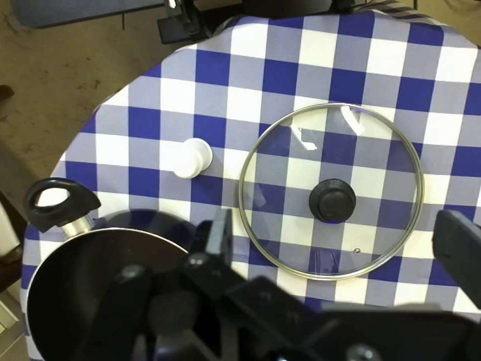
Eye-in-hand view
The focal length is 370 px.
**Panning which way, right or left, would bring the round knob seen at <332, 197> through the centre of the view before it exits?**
right

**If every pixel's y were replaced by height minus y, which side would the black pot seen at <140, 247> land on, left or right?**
left

